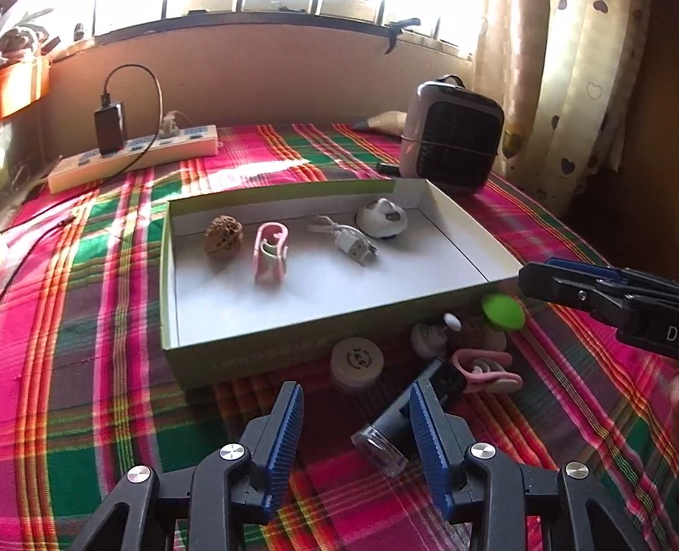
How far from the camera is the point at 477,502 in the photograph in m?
0.056

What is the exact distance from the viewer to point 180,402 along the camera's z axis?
5.65 inches

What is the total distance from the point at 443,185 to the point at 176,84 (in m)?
0.490

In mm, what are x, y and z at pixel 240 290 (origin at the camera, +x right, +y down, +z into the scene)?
(-66, 9, 207)

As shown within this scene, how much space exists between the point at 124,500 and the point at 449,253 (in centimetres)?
27.8

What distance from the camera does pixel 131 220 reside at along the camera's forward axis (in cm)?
26.0

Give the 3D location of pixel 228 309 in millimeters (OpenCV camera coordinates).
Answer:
(-70, 20, 194)

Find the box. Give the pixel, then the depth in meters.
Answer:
(272, 339), 0.147 meters

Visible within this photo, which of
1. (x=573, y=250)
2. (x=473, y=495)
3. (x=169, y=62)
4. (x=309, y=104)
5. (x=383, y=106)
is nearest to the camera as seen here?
(x=473, y=495)

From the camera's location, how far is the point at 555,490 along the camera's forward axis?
53 millimetres

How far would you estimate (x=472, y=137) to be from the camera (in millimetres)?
325

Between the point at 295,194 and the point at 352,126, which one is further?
the point at 352,126

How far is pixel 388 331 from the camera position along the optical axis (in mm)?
179

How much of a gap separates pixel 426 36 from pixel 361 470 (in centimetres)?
78.5

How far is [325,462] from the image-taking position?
5.21 inches

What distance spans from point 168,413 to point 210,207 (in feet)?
0.529

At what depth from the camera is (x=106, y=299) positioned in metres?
0.187

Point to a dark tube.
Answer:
(403,420)

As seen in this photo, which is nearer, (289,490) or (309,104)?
(289,490)
